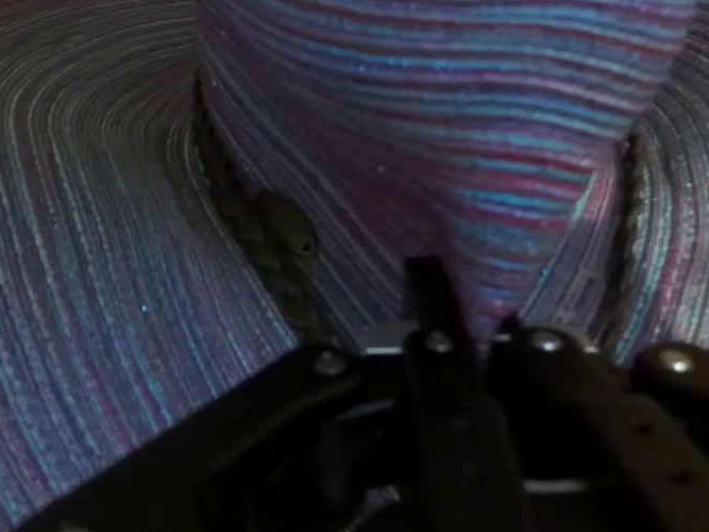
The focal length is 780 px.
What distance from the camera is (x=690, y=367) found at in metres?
0.122

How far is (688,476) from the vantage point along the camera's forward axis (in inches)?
3.65

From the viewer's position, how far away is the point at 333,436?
0.118 m

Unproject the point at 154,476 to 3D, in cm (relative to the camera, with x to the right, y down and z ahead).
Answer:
(-2.5, 2.6, 9.6)

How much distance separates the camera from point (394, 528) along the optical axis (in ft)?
0.302

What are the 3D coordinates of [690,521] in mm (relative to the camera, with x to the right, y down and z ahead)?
(34, 26, 83)

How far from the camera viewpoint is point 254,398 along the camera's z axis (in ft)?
0.368

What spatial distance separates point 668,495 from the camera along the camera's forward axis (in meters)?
0.089

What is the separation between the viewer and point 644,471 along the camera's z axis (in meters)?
0.093

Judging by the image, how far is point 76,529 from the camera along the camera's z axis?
0.286 ft

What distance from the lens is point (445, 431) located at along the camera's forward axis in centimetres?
9.9
